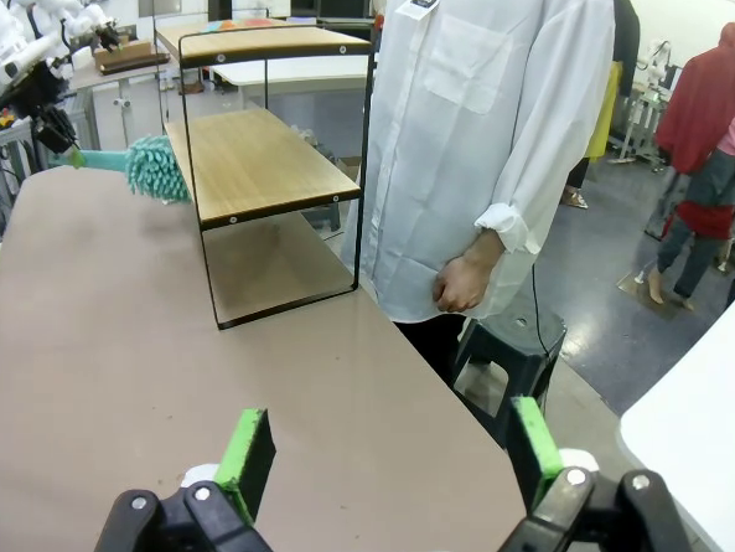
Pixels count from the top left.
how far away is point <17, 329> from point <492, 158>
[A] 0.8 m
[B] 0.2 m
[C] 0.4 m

A

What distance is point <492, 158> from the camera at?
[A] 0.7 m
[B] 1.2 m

A

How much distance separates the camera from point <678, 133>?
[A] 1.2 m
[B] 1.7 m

B

